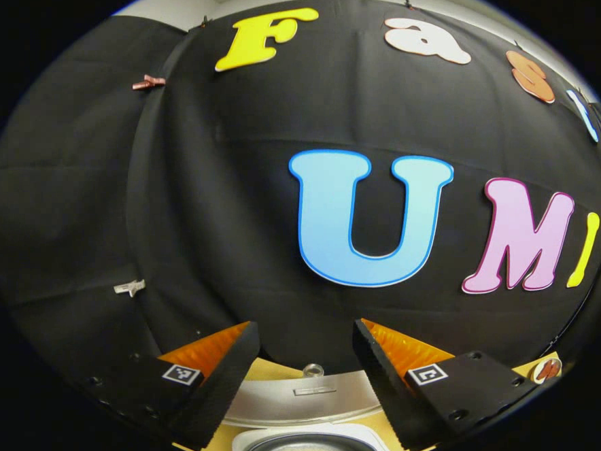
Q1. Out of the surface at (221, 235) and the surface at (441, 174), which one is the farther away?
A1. The surface at (221, 235).

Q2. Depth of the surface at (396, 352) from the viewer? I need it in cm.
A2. Approx. 9.1 centimeters.

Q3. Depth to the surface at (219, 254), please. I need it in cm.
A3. Approx. 48.5 centimeters.

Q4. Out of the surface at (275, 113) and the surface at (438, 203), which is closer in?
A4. The surface at (438, 203).

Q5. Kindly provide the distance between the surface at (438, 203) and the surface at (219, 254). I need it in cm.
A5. Approx. 49.4 centimeters.

